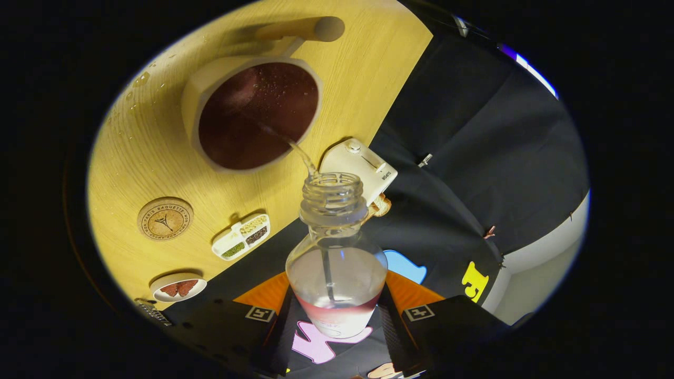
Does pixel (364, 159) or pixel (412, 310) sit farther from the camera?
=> Pixel (364, 159)
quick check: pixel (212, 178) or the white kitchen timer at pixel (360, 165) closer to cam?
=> Pixel (212, 178)
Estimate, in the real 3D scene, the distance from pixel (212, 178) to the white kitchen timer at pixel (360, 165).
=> 29.6 cm
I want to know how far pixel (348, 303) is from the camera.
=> 8.1 cm
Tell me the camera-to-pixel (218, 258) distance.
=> 34.5 cm
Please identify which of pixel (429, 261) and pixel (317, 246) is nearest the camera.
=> Pixel (317, 246)
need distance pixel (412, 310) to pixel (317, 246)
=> 6.6 cm
